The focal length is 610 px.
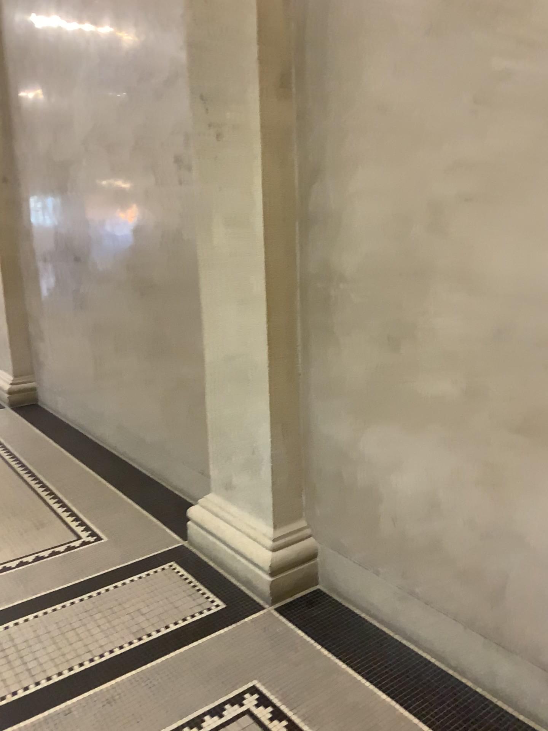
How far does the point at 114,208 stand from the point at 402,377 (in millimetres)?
2564

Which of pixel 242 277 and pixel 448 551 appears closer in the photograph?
pixel 448 551

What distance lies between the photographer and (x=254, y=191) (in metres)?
2.43

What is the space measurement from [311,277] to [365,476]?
33.1 inches

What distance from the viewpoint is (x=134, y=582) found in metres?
2.83

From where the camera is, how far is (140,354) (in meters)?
3.97

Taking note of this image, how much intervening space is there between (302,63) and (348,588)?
84.9 inches

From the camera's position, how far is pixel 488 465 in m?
1.95

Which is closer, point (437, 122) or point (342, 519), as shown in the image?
point (437, 122)

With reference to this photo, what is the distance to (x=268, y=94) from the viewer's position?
92.9 inches

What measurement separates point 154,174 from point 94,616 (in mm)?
2322

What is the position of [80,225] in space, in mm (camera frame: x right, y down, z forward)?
(-1441, -1016, 4496)

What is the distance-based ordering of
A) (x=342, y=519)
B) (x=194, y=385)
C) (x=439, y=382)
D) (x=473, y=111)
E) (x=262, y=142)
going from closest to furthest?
(x=473, y=111) → (x=439, y=382) → (x=262, y=142) → (x=342, y=519) → (x=194, y=385)

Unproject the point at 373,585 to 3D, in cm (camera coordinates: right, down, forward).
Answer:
(40, 90, 248)

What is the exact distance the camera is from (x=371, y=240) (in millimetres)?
2219

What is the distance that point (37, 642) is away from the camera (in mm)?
2426

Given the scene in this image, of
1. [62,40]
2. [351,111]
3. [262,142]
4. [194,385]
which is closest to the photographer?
[351,111]

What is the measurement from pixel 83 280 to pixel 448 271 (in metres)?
3.34

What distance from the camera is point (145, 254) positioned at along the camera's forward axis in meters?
3.69

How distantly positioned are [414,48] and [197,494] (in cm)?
259

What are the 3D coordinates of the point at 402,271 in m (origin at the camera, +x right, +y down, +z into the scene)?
(0.44, -0.32, 2.12)

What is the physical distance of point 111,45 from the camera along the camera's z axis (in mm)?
3664

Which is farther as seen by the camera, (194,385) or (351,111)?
(194,385)
